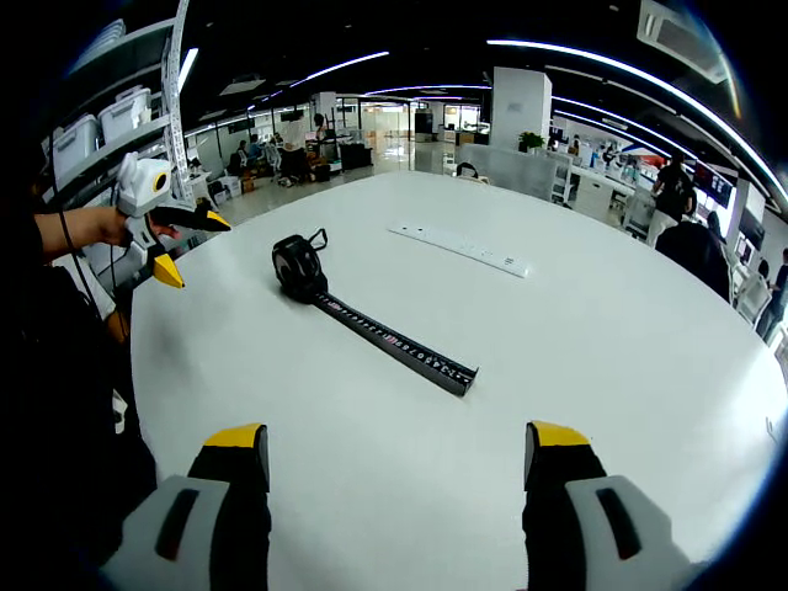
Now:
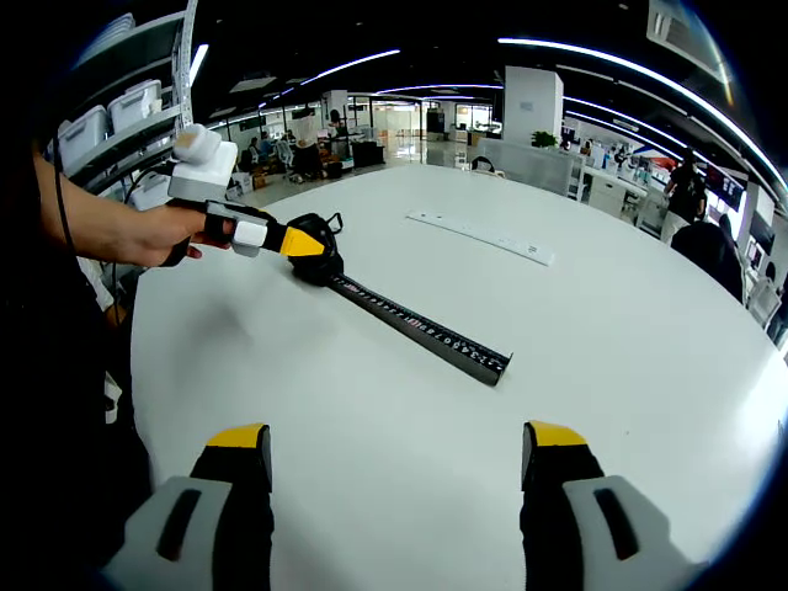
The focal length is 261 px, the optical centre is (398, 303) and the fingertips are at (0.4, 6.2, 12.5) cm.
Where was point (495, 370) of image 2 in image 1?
[463, 382]
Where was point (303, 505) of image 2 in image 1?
[295, 506]
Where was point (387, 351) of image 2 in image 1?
[366, 366]
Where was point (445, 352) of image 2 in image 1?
[418, 367]
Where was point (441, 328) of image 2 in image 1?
[415, 344]
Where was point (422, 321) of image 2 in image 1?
[398, 338]
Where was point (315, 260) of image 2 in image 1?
[301, 280]
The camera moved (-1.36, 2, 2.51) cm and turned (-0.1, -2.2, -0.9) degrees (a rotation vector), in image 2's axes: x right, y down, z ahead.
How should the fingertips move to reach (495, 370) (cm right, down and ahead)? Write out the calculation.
In image 1: (463, 382)
Lens distortion: too large to triangulate
Depth ≈ 20.9 cm
Right of the camera ≈ 8.4 cm
Down from the camera ≈ 5.8 cm
Offset = (right, down, depth) - fingertips = (8.4, 5.8, 20.9) - (0.4, 6.2, 12.5) = (8.0, -0.4, 8.4) cm
Between the fingers? no
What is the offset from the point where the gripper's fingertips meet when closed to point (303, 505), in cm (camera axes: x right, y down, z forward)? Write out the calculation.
In image 1: (295, 506)
Lens distortion: too large to triangulate
Depth ≈ 13.3 cm
Right of the camera ≈ -6.7 cm
Down from the camera ≈ 14.2 cm
Offset = (right, down, depth) - fingertips = (-6.7, 14.2, 13.3) - (0.4, 6.2, 12.5) = (-7.1, 8.0, 0.8) cm
Between the fingers? no
